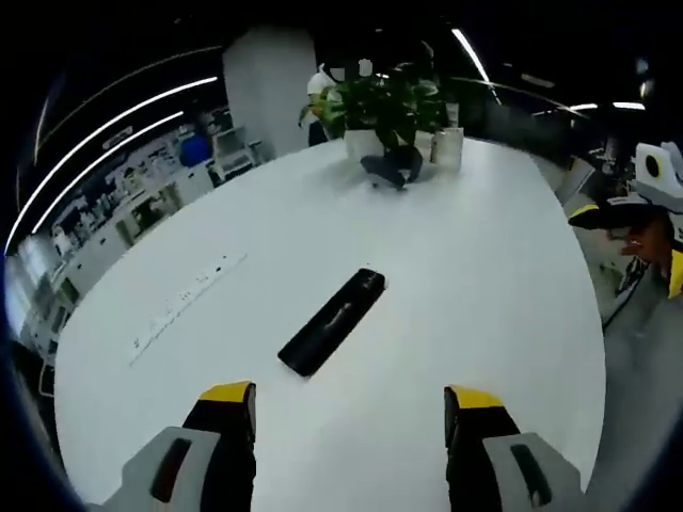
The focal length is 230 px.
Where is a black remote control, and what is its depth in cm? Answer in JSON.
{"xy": [332, 321], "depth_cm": 23.1}
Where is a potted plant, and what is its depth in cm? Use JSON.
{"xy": [386, 106], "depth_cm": 42.0}
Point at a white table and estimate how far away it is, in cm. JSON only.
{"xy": [503, 268], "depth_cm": 28.1}
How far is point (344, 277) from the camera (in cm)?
29.8
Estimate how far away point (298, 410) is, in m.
0.175
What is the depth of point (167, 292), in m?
0.309
